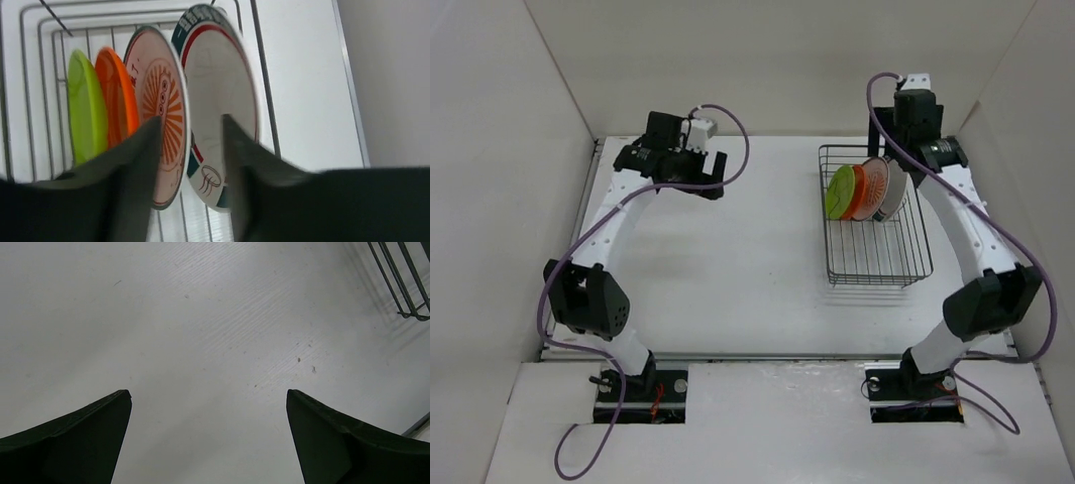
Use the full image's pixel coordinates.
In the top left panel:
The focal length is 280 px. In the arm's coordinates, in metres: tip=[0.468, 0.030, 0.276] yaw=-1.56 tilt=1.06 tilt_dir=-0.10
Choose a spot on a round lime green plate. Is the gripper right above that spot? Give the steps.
Round lime green plate: at (85, 107)
Spot straight below the gripper: (181, 123)
Error right in the image ≈ -0.076 m
Error up in the image ≈ 0.017 m
Image right, in the arm's axes = (cos(yaw), sin(yaw)) = (cos(-1.56), sin(-1.56)) = (0.011, -1.000)
Image up, in the arm's axes = (-sin(yaw), cos(yaw)) = (1.000, 0.011)
Move = error right × image right + error up × image up = -0.076 × (0.011, -1.000) + 0.017 × (1.000, 0.011) = (0.016, 0.076) m
New position = tip + move = (0.468, 0.030) + (0.016, 0.076) = (0.484, 0.106) m
Length of the move = √(0.016² + 0.076²) = 0.078 m
Lined up (within 0.02 m)? 0.078 ≥ 0.02, so no
